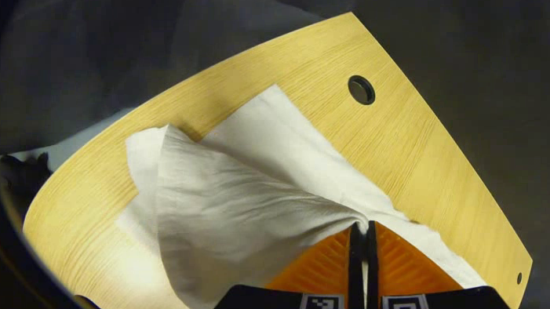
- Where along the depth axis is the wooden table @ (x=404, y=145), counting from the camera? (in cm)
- 37.4 centimeters
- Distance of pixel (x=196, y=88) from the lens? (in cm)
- 26.6 centimeters
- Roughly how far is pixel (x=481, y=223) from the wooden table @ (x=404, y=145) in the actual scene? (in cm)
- 31.3 centimeters
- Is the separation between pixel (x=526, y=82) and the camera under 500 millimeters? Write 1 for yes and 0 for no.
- 1
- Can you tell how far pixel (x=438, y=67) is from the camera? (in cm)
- 34.2 centimeters
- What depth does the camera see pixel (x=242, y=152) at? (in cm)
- 26.6 centimeters
